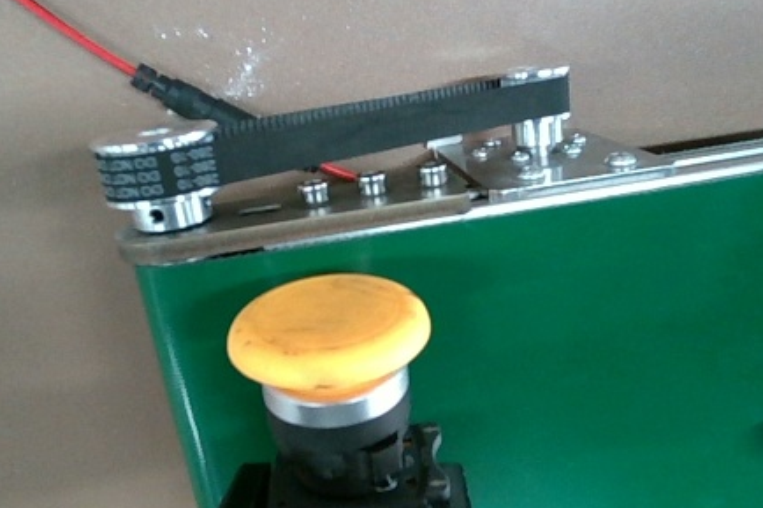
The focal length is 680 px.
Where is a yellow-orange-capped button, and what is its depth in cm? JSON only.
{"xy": [320, 338], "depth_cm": 12.5}
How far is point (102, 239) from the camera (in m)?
0.216
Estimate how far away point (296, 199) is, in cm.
16.4
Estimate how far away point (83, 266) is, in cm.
21.7
